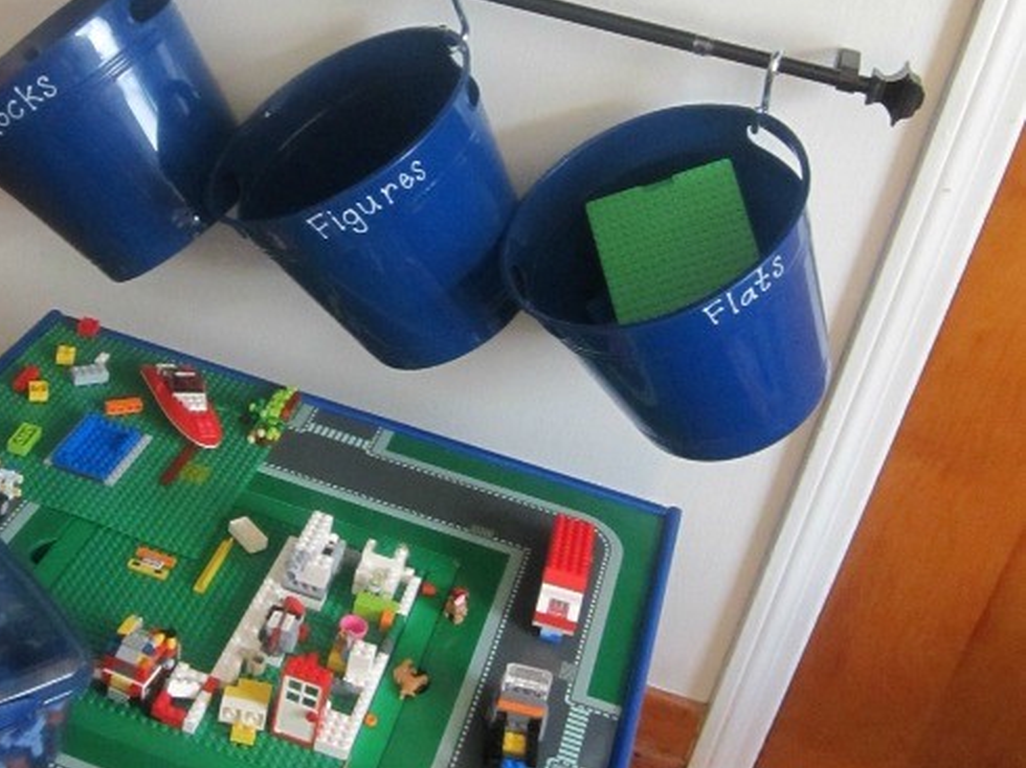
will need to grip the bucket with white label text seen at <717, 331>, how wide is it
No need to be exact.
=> About 0.3 meters
